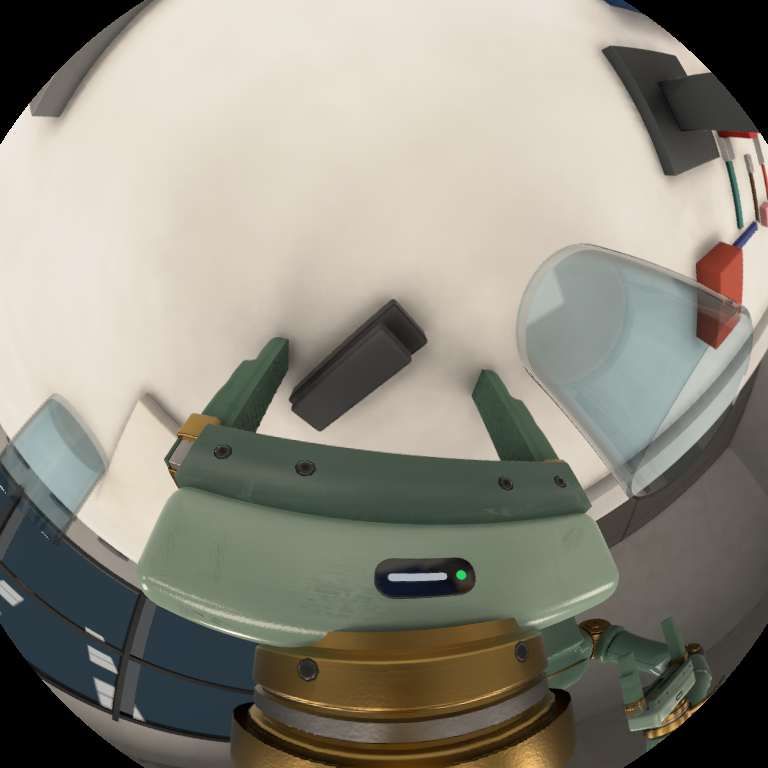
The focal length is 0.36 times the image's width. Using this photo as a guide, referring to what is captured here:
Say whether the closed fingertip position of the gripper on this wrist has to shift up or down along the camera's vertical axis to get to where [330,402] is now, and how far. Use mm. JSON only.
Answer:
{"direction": "down", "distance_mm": 18}

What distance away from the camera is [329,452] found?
63 millimetres

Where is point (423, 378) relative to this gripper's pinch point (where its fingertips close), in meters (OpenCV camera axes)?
(0.022, 0.006, 0.004)

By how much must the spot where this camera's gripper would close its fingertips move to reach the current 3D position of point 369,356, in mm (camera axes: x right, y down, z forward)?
(-8, -4, -30)

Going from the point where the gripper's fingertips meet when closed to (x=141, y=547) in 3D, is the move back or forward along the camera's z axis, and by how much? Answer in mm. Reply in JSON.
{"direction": "forward", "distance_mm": 239}

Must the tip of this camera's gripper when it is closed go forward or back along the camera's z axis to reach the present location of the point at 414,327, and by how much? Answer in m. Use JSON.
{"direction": "back", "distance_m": 0.026}

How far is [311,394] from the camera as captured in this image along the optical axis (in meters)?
0.132

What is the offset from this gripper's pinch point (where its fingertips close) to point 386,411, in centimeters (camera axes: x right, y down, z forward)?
(0.0, 2.6, 1.6)

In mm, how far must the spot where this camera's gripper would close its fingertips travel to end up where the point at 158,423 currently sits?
178

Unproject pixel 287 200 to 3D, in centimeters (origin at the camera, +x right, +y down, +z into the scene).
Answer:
(-4.6, -8.7, 10.3)

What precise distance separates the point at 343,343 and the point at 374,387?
0.028 m

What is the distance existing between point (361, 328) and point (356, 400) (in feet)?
0.117

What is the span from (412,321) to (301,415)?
0.075 meters

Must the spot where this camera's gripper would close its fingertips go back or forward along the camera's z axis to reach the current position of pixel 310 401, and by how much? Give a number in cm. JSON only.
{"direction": "back", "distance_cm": 1.8}

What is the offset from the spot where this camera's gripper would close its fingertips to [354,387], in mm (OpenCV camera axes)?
(-15, 10, -22)

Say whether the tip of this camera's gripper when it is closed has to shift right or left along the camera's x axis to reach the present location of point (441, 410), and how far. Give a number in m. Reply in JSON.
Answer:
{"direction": "right", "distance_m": 0.035}

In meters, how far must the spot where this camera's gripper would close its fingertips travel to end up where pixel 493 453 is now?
0.111

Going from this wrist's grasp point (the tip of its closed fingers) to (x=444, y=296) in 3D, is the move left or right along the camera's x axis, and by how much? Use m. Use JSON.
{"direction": "right", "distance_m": 0.030}

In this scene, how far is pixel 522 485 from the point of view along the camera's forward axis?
63 millimetres

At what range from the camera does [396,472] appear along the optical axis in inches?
2.44
